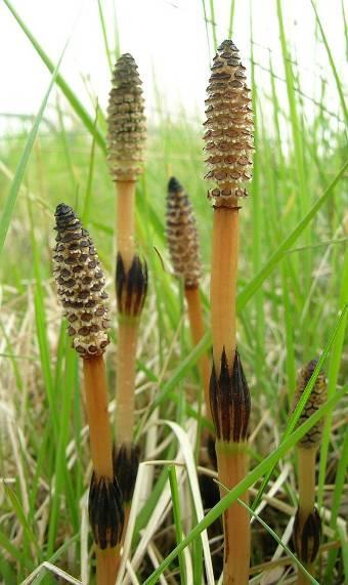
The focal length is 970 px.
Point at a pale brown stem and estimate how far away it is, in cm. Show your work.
Location: (99, 452)
Opposite edges: (93, 358), (110, 583)
Apparent size = √((110 - 93)² + (583 - 358)²) = 226 px
Actual size ≈ 4.2 cm
Depth = focal length × actual size / apparent size = 970 × 4.2 / 226 = 18.0 cm
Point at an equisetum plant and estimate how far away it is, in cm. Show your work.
Location: (224, 290)
Opposite edges: (228, 40), (232, 581)
Apparent size = √((232 - 228)² + (581 - 40)²) = 541 px
Actual size ≈ 9.5 cm
Depth = focal length × actual size / apparent size = 970 × 9.5 / 541 = 17.0 cm
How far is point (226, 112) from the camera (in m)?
0.160
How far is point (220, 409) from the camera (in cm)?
17.4
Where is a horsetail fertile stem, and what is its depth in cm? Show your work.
Location: (128, 258)
Opposite edges: (124, 57), (128, 508)
Apparent size = √((128 - 124)² + (508 - 57)²) = 451 px
Actual size ≈ 9.6 cm
Depth = focal length × actual size / apparent size = 970 × 9.6 / 451 = 20.6 cm
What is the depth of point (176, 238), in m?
0.226
